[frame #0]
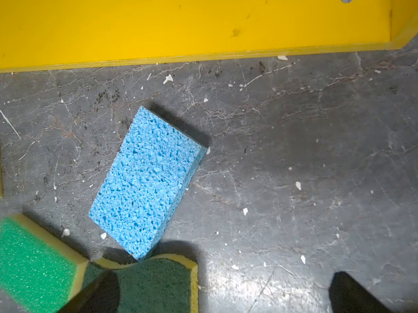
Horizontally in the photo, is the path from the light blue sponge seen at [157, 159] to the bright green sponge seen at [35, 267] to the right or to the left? left
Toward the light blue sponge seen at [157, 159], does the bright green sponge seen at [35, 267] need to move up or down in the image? up
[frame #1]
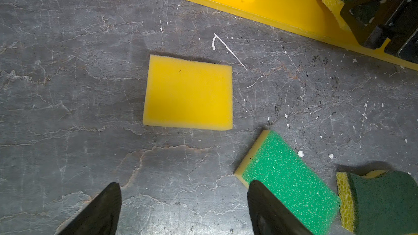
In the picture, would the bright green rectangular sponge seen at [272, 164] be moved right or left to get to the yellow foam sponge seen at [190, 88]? left
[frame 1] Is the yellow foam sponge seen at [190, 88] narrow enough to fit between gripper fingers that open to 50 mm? no
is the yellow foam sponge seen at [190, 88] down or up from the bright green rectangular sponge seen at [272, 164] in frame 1 up
